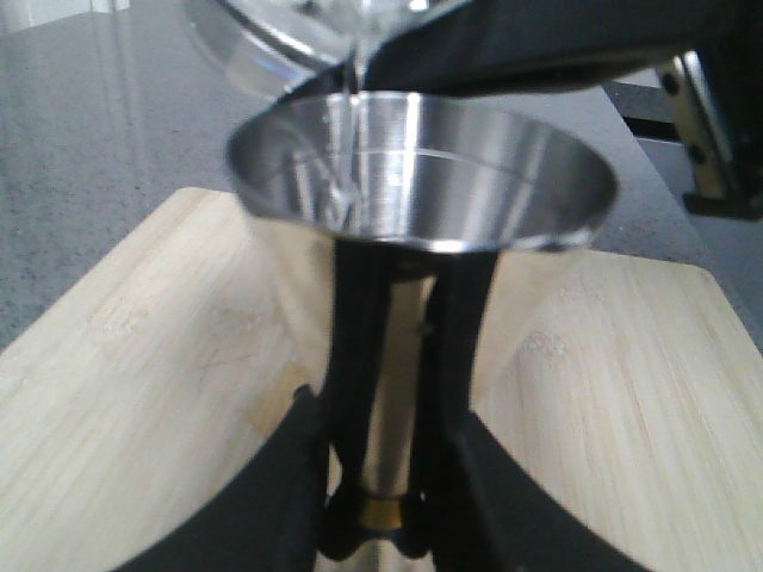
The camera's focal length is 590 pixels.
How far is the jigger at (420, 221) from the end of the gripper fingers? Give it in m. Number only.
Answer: 0.049
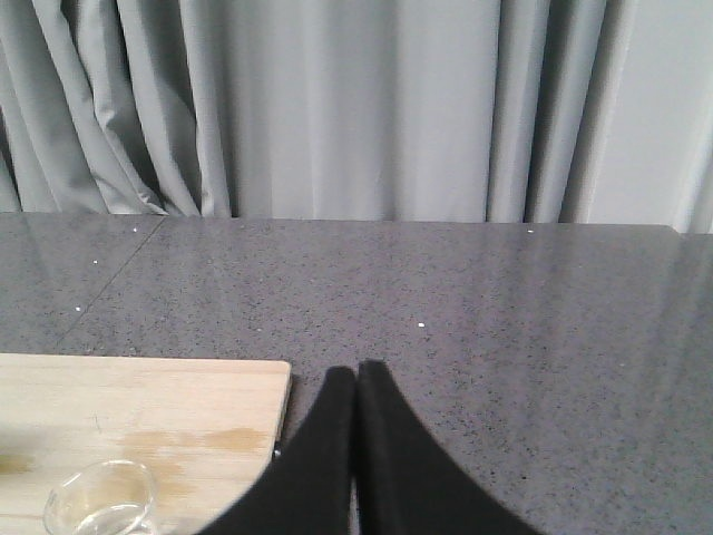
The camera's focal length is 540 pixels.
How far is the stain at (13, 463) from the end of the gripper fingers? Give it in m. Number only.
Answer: 0.341
